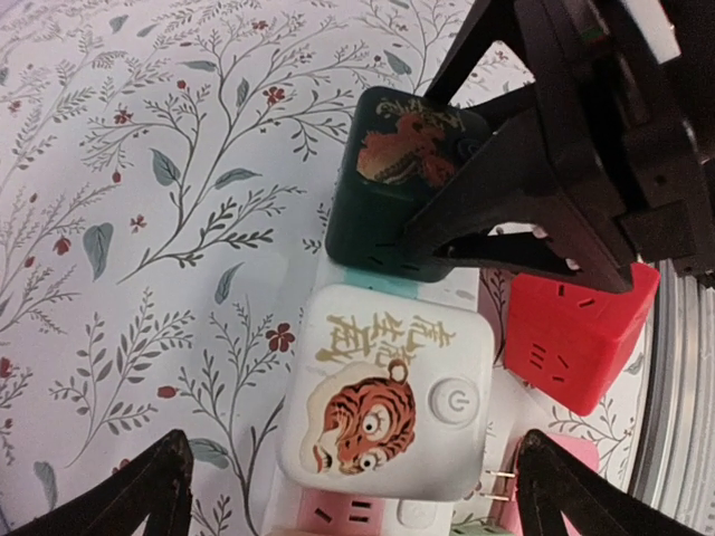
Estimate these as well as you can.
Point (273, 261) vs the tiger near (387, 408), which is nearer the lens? The tiger near (387, 408), by the look of it.
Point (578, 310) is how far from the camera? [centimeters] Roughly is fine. I'd say 14 centimeters.
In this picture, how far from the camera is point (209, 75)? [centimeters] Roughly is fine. I'd say 24 centimeters.
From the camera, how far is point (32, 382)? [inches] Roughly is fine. 6 inches or so.
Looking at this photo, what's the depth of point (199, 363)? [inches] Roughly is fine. It's roughly 7 inches from the lens.
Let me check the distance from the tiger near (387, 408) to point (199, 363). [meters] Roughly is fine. That's roughly 0.11 meters.
